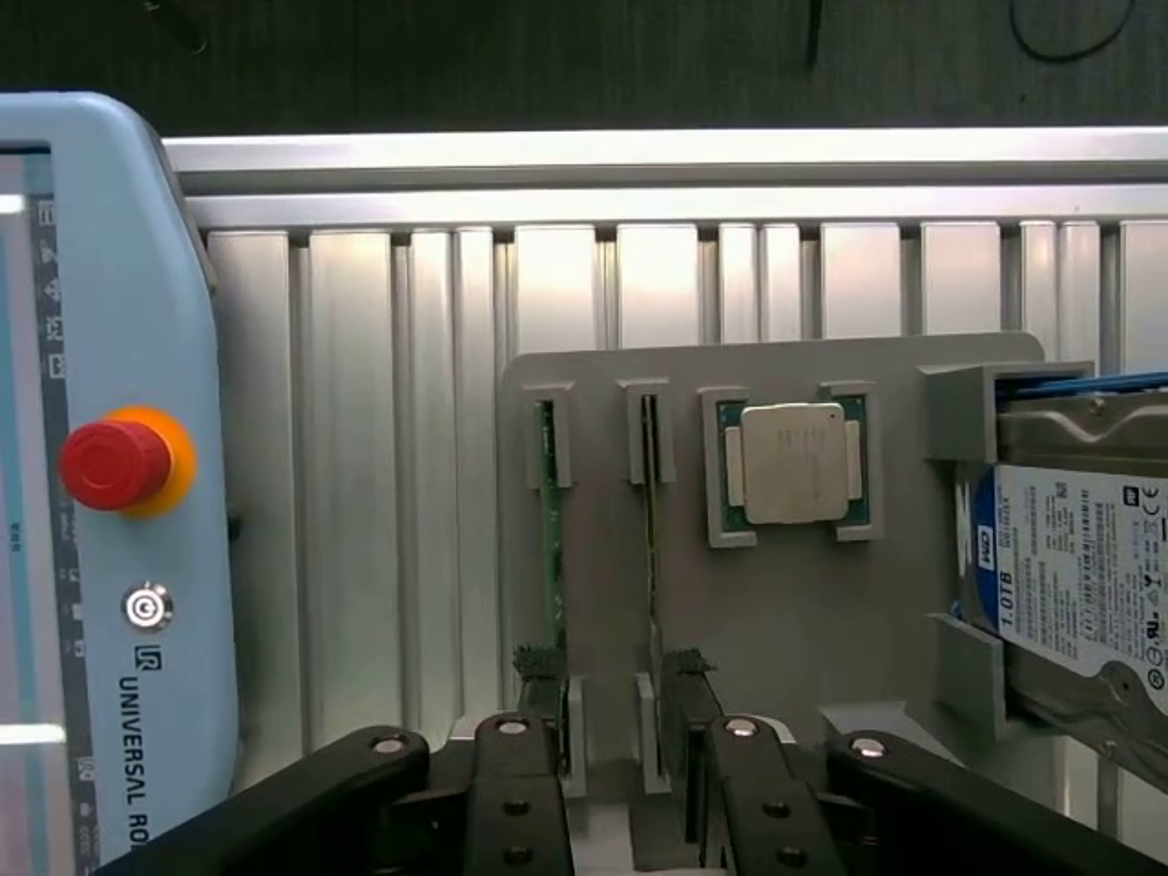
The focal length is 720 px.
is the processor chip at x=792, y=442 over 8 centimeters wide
no
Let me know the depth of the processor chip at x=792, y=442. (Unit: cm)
Depth: 25.9 centimeters.
